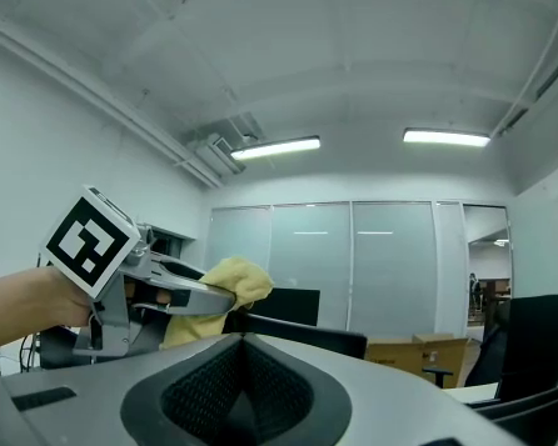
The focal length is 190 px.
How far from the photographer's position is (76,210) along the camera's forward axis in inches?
3.70

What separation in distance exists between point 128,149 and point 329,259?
3135 millimetres

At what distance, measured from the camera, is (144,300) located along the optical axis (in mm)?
142

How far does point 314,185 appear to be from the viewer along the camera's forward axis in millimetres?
2917

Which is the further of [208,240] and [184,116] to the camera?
[208,240]

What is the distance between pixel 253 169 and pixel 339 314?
105.91 inches

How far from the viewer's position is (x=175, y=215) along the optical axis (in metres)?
2.807

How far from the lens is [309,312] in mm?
667

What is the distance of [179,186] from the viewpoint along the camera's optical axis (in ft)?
9.512

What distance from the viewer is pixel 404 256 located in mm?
2307

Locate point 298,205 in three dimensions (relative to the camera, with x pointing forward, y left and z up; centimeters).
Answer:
(290.6, -29.8, 26.8)

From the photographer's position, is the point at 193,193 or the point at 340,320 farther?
the point at 193,193

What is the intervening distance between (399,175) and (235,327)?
10.228 ft

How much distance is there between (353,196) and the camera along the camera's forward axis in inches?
106.53

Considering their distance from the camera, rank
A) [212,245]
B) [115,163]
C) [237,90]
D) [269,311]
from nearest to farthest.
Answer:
[269,311] < [115,163] < [237,90] < [212,245]

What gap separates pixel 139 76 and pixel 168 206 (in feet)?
6.366

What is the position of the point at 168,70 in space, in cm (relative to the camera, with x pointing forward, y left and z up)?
(178.8, 130.3, 196.9)

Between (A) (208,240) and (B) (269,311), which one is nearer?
(B) (269,311)

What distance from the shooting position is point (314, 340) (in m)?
0.169

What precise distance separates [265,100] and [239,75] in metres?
0.473

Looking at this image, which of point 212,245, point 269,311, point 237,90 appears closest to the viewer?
point 269,311

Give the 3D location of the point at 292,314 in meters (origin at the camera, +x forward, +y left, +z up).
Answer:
(0.658, -0.055, -0.337)

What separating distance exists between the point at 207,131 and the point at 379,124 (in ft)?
9.522
